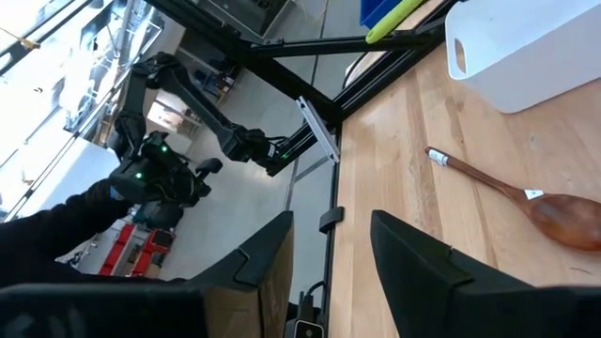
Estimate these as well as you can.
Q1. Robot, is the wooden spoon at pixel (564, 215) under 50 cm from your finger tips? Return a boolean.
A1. True

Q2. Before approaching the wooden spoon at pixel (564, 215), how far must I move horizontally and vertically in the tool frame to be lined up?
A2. Right: 19.6 cm, down: 6.0 cm

